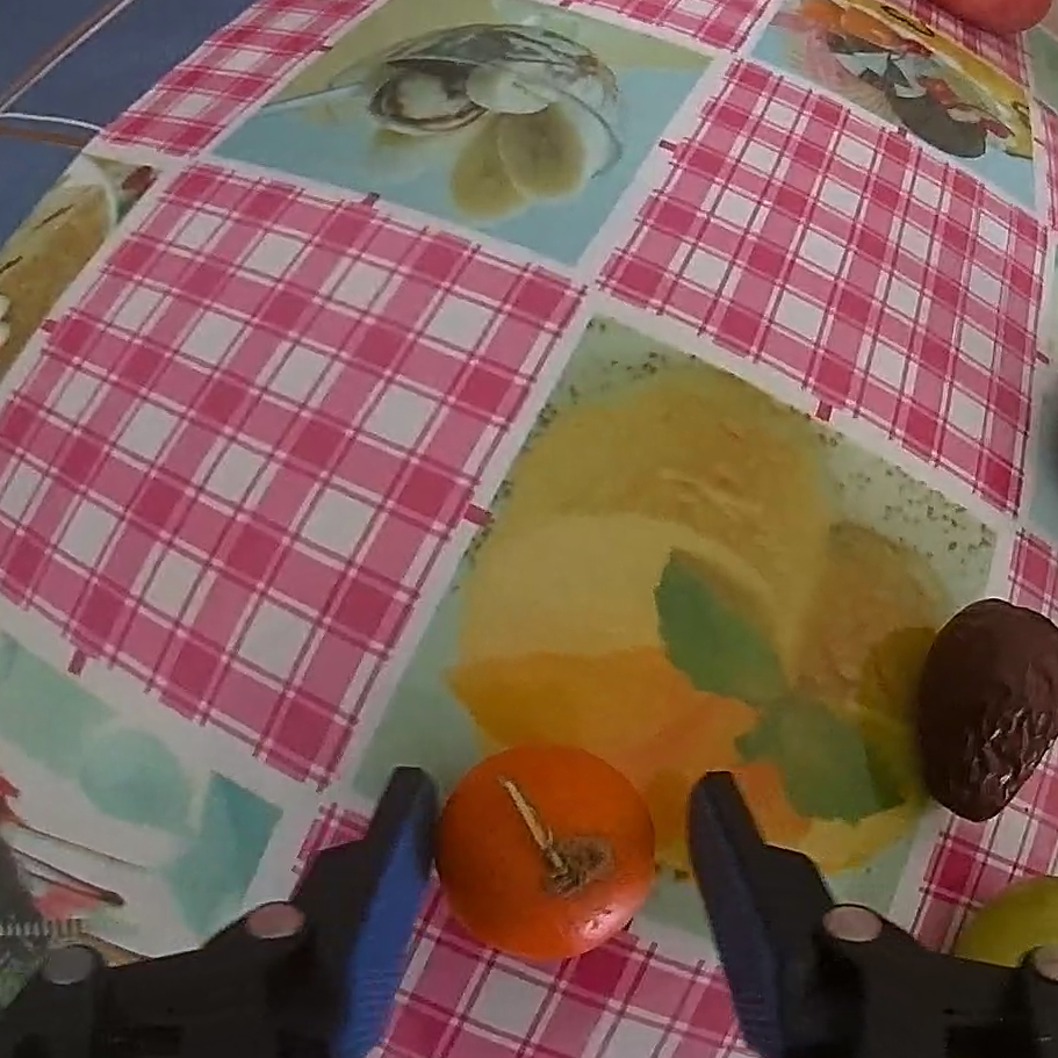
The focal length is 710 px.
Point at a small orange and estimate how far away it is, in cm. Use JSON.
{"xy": [540, 836], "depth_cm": 9.9}
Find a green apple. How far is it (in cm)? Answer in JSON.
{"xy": [1043, 909], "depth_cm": 10.6}
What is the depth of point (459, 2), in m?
0.177
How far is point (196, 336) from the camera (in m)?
0.141
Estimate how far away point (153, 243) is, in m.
0.146
